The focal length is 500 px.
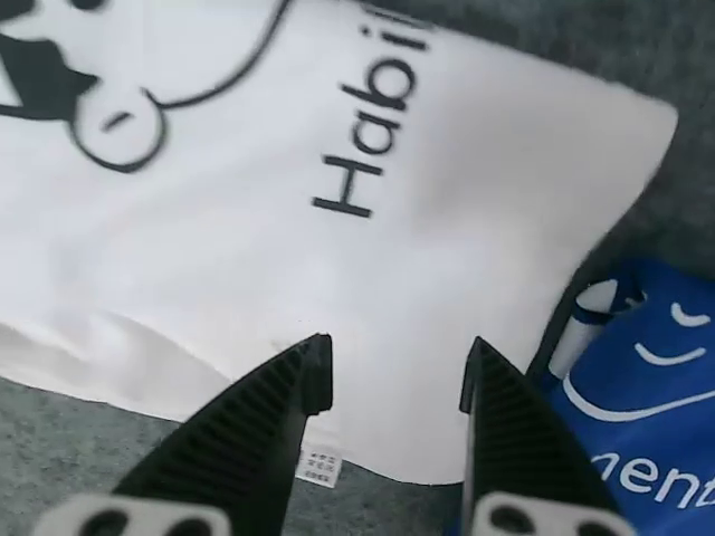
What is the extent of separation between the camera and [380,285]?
171 mm

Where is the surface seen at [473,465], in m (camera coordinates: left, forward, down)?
(-0.018, 0.086, 0.034)

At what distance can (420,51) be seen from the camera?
14.1 centimetres

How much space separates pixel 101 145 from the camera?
0.153 m

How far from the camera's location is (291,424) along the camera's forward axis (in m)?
0.104

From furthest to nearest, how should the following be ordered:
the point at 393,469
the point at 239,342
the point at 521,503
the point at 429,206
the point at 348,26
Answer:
the point at 393,469 > the point at 239,342 > the point at 429,206 > the point at 348,26 > the point at 521,503

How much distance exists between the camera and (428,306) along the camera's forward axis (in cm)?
17.4

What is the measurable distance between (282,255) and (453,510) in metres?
0.136

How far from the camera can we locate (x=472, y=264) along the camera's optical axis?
167 millimetres

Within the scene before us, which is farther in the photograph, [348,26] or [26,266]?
[26,266]

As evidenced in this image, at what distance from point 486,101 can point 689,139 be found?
61 mm

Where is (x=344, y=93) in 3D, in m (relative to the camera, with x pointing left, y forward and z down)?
(0.007, 0.146, -0.051)

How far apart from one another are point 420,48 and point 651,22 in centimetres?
6.3

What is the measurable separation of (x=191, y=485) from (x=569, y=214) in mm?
131

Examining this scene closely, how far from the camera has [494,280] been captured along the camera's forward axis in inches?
6.67

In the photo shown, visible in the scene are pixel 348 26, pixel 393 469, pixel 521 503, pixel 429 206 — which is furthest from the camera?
pixel 393 469

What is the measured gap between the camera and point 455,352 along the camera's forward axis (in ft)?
0.597

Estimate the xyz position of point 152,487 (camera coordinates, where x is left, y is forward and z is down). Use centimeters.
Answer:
(3.4, 8.1, 3.5)

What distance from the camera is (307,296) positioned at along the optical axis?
174 mm

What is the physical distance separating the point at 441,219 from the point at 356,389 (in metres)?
0.074

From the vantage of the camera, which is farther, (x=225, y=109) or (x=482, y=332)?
(x=482, y=332)

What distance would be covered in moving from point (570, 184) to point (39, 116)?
6.34 inches

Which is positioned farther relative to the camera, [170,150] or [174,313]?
[174,313]
